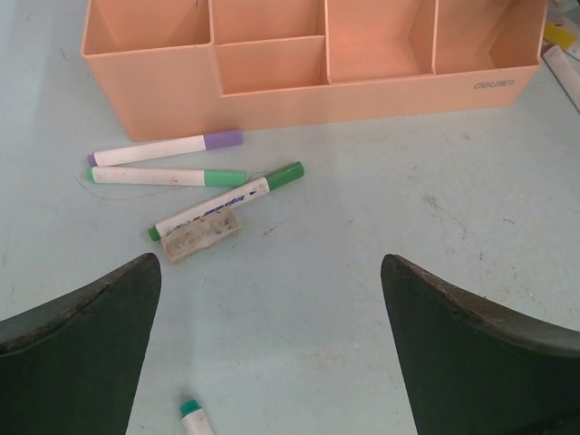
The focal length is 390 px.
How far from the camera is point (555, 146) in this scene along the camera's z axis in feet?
1.049

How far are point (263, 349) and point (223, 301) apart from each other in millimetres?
41

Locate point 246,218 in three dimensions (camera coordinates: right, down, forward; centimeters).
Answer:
(-3.2, 0.1, 28.6)

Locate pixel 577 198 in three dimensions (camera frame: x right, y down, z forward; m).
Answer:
(0.215, -0.015, 0.300)

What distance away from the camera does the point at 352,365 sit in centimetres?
24.3

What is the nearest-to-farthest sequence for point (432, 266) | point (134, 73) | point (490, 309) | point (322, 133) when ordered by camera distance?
point (490, 309), point (134, 73), point (432, 266), point (322, 133)

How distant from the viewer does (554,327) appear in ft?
0.277

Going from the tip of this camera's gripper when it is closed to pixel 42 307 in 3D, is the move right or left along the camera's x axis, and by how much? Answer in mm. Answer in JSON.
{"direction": "left", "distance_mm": 53}

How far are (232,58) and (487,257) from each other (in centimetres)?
23.0

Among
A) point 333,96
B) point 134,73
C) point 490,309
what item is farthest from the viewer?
point 333,96

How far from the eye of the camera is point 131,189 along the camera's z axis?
0.295 m

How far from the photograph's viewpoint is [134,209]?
28.7 cm

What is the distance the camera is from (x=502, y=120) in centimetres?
33.0

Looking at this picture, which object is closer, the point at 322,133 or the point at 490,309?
the point at 490,309

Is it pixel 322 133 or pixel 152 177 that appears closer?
pixel 152 177

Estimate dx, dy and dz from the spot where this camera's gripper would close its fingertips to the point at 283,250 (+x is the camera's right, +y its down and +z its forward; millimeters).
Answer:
(3, 5, 127)

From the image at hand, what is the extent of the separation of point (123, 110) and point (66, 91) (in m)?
0.102

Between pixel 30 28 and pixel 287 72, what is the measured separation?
27.6 cm

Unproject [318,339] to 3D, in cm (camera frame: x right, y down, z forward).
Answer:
(1.8, 7.8, 25.0)

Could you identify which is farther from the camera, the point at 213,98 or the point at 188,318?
the point at 213,98

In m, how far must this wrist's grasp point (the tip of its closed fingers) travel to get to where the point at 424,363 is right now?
0.064

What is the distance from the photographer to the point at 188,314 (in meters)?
0.254

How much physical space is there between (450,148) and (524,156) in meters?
0.057

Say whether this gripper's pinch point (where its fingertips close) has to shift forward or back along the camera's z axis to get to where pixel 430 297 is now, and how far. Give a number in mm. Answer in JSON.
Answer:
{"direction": "back", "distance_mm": 43}

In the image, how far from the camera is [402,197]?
0.973 ft

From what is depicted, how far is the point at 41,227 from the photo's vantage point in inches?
11.00

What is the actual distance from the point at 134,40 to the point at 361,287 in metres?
0.251
